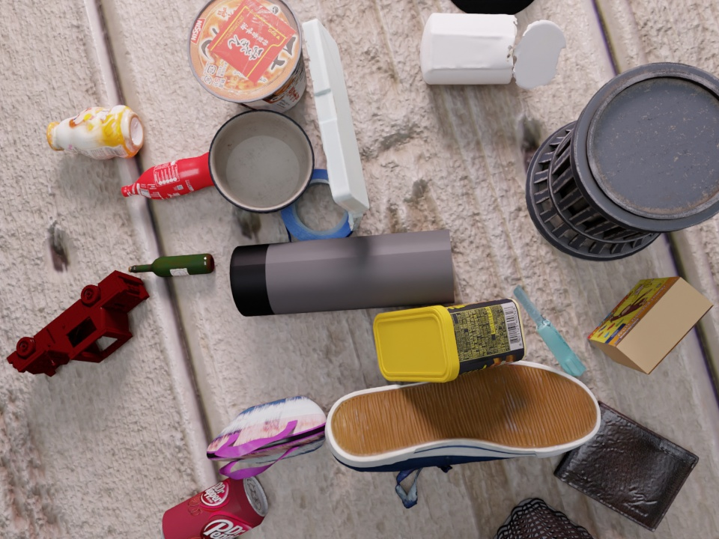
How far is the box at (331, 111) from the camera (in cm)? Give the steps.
Edge pixels: (316, 19), (355, 226)
Physical span across the view ≈ 22.6 cm
Span in pixels = sqrt((355 - 316)^2 + (226 - 19)^2) = 211 px
Focal length ≈ 690 px
Depth = focal length * physical span / span in pixels = 690 * 22.6 / 211 = 73.9 cm
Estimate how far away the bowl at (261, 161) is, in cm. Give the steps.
Edge pixels: (208, 161), (314, 161)
Physical span across the view ≈ 12.0 cm
Span in pixels = 314 - 208 = 106 px
Depth = focal length * physical span / span in pixels = 690 * 12.0 / 106 = 78.1 cm
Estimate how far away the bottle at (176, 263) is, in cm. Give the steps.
Edge pixels: (128, 270), (214, 263)
Physical span across the view ≈ 10.4 cm
Span in pixels = sqrt((214 - 128)^2 + (270 - 263)^2) = 86 px
Depth = focal length * physical span / span in pixels = 690 * 10.4 / 86 = 83.4 cm
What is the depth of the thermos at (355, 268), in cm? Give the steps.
Edge pixels: (230, 283), (453, 266)
Physical span across the view ≈ 25.2 cm
Span in pixels = sqrt((453 - 230)^2 + (283 - 266)^2) = 224 px
Depth = focal length * physical span / span in pixels = 690 * 25.2 / 224 = 77.6 cm
